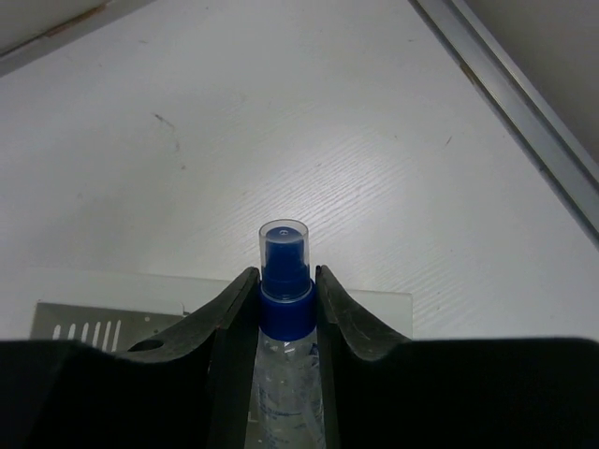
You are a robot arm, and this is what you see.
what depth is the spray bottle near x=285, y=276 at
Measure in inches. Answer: 5.1in
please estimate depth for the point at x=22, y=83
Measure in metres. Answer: 0.341m
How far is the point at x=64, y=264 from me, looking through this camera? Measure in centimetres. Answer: 30.5cm
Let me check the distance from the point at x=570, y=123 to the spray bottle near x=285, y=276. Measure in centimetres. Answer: 34.9cm
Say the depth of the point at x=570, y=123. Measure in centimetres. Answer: 33.9cm
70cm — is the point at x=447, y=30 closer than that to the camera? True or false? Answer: True
